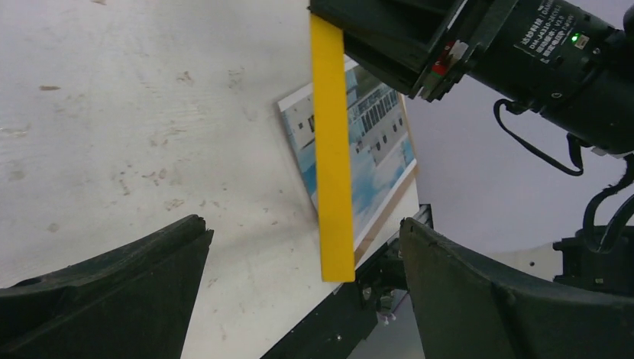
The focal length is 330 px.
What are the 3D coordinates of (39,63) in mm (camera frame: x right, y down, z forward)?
(-215, -90, 252)

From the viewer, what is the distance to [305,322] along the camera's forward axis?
0.488m

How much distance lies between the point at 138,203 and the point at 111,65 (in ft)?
0.415

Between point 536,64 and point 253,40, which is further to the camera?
point 253,40

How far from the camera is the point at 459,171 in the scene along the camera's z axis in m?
0.824

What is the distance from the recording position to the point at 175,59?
342 mm

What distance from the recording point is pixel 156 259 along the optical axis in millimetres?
100

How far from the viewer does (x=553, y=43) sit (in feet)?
0.582

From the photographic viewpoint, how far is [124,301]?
83mm

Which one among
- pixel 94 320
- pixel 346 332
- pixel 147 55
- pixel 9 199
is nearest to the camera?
pixel 94 320

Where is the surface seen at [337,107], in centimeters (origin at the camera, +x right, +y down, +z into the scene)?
(1.2, -4.3, 20.0)

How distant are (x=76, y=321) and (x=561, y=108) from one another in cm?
23.9

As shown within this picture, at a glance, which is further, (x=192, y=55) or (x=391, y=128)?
(x=391, y=128)

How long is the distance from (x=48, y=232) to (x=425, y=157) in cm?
79.0

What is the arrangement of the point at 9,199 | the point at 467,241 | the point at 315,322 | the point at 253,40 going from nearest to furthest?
the point at 9,199
the point at 253,40
the point at 315,322
the point at 467,241

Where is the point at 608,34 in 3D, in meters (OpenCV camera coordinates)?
(0.153, -0.076, 0.176)

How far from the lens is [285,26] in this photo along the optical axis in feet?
1.567

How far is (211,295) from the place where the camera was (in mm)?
364

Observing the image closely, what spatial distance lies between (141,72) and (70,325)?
0.305 meters

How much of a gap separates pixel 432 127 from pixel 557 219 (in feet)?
1.129

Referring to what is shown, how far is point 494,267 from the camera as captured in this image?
8.8 cm

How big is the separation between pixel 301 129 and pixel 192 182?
19.3cm

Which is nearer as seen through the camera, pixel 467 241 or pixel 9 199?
pixel 9 199
